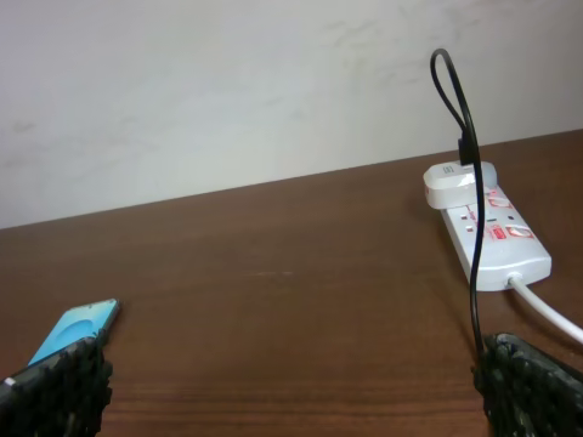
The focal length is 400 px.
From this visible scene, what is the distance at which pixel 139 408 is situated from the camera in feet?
1.02

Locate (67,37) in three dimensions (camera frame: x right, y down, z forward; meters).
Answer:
(-0.326, -0.264, 0.571)

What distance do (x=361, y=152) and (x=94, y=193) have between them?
471mm

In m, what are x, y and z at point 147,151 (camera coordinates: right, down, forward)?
(-0.235, -0.110, 0.647)

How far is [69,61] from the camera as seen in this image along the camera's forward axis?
58.8 cm

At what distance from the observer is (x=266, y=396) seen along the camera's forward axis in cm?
29.3

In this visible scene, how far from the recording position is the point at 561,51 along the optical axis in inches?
19.90

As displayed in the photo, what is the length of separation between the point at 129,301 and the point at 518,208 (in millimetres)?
443

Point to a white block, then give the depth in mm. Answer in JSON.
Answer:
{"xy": [453, 183], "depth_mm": 396}

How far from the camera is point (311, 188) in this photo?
0.59m

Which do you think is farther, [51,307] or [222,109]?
[222,109]

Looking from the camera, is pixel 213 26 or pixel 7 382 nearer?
pixel 7 382

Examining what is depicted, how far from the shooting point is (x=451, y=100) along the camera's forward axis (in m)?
0.56

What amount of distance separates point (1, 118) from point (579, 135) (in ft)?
2.90

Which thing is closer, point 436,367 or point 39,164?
point 436,367

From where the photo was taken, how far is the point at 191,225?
57.8cm

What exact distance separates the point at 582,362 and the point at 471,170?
20.3cm

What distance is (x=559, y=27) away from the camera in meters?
0.49
